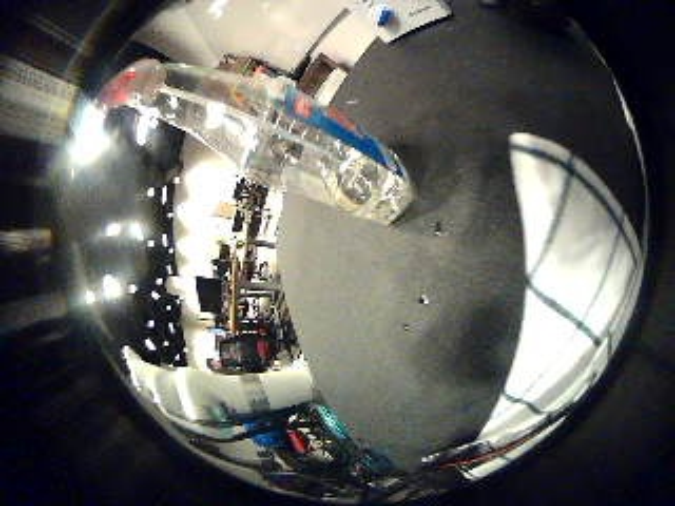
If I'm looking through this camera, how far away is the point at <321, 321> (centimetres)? Its depth is about 17.1 centimetres.
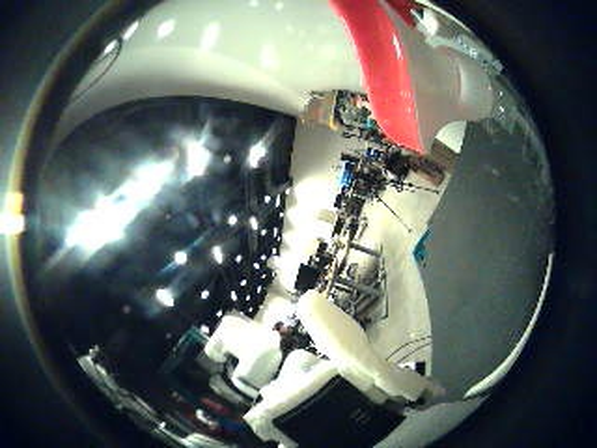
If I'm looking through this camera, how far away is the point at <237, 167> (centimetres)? Its depth is about 327.9 centimetres.
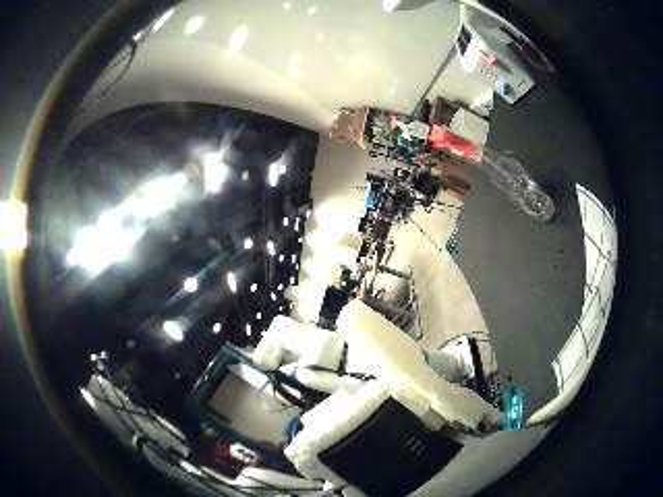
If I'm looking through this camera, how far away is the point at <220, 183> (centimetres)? Its depth is about 236.0 centimetres.
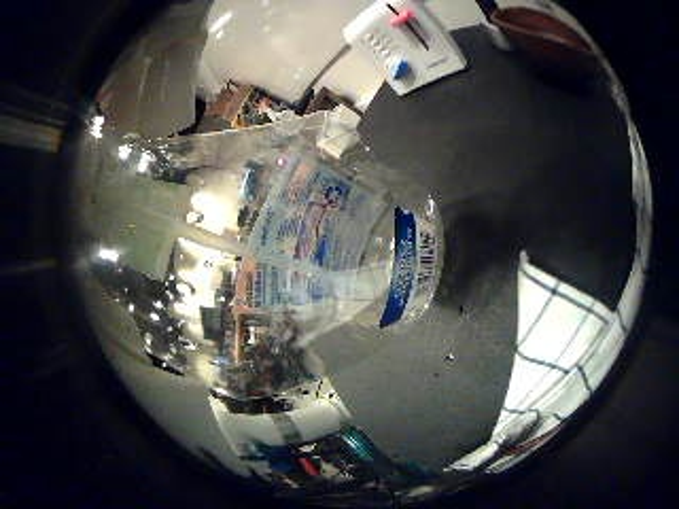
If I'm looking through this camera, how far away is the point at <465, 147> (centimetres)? Its depth is about 16.5 centimetres.
